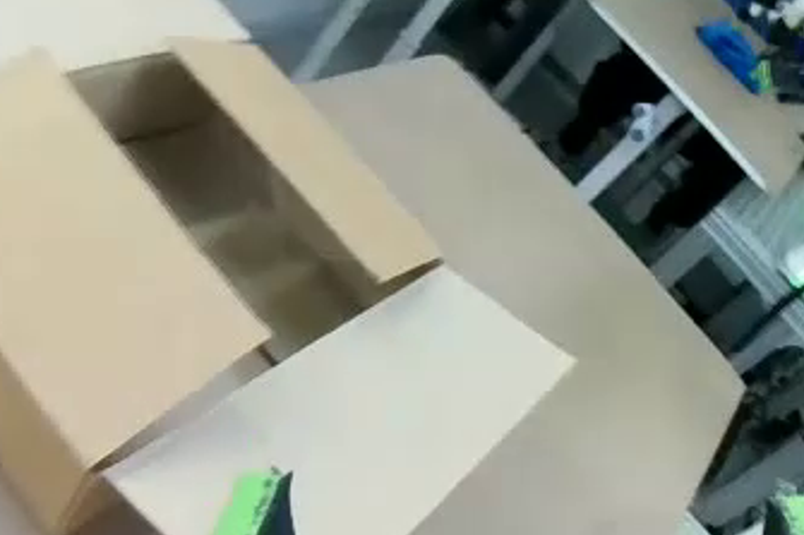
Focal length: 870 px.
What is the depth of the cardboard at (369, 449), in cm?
52.4
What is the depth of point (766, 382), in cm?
215.5
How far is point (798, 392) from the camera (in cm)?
211.0
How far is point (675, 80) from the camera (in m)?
1.73
